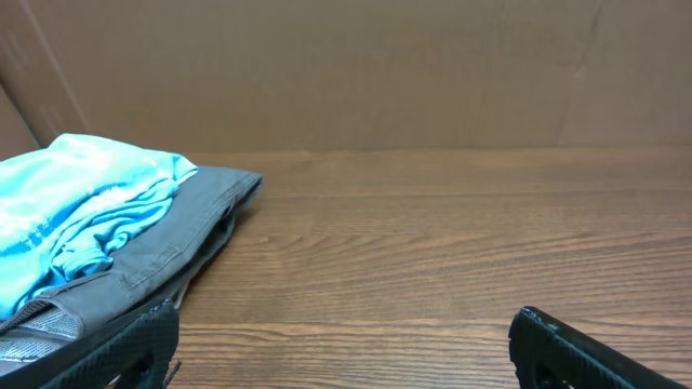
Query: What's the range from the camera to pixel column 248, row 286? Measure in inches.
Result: 13.3
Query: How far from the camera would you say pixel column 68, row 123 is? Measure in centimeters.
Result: 59.6
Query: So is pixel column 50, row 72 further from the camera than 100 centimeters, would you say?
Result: nope
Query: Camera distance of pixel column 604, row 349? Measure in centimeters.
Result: 6.8
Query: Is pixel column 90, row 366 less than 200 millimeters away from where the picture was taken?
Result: yep
